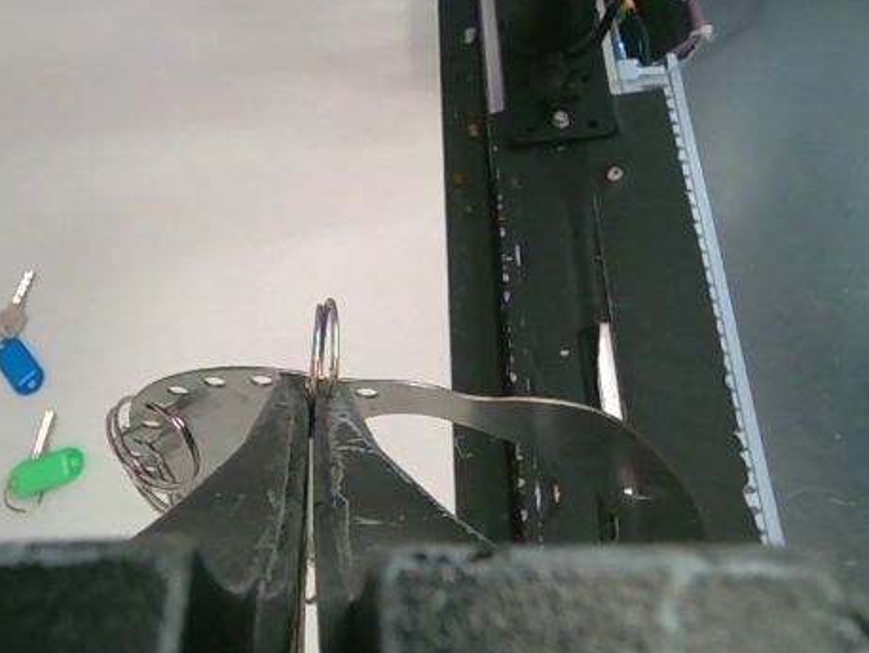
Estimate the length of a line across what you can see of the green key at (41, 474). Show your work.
Physical size: about 5.0 cm
Opposite edges: (8, 489), (82, 456)
Apparent size = sqrt((82 - 8)^2 + (489 - 456)^2) = 81 px
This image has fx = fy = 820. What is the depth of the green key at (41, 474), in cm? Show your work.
Distance = focal length * physical size / apparent size = 820 * 5.0 / 81 = 50.6 cm
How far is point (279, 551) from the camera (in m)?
0.077
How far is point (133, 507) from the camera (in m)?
0.485
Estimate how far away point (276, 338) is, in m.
0.522
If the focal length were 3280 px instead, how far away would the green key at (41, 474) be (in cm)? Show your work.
Distance = focal length * physical size / apparent size = 3280 * 5.0 / 81 = 202.5 cm
